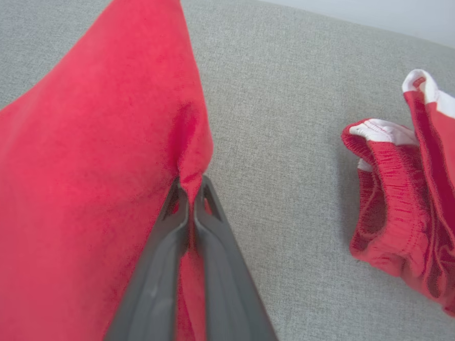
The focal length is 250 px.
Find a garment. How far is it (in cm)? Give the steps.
Location: (442, 229)
Edge pixels: (434, 81), (434, 300)
Span in pixels = 300 − 81 = 219 px
True span ≈ 12.8 cm
Depth = focal length × true span / span in pixels = 250 × 12.8 / 219 = 14.6 cm
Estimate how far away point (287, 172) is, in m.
0.203
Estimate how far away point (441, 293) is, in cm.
13.2
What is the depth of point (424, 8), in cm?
35.9
